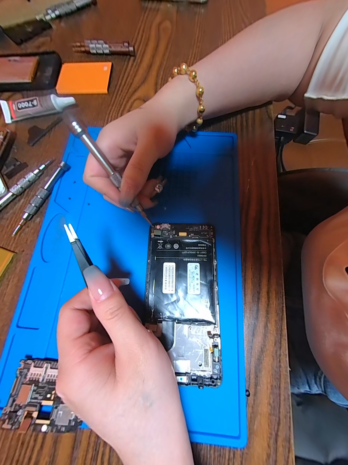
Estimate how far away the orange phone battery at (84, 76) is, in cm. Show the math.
Edge pixels: (58, 79), (110, 77)
True size across the view ≈ 8.2 cm
Apparent size = √((110 - 58)² + (79 - 77)²) = 52 px
Focal length ≈ 150 px
Depth = focal length · true size / apparent size = 150 · 8.2 / 52 = 23.7 cm
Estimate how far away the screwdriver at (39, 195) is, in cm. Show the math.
Edge pixels: (66, 162), (12, 236)
True size across the view ≈ 11.0 cm
Apparent size = √((66 - 12)² + (236 - 162)²) = 92 px
Depth = focal length · true size / apparent size = 150 · 11.0 / 92 = 17.9 cm
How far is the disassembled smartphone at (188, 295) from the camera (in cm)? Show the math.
Edge pixels: (177, 224), (186, 385)
True size across the view ≈ 16.2 cm
Apparent size = √((186 - 177)² + (385 - 224)²) = 161 px
Depth = focal length · true size / apparent size = 150 · 16.2 / 161 = 15.1 cm
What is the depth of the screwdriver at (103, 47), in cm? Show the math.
Edge pixels: (71, 45), (135, 49)
True size across the view ≈ 10.7 cm
Apparent size = √((135 - 71)² + (49 - 45)²) = 64 px
Depth = focal length · true size / apparent size = 150 · 10.7 / 64 = 25.1 cm
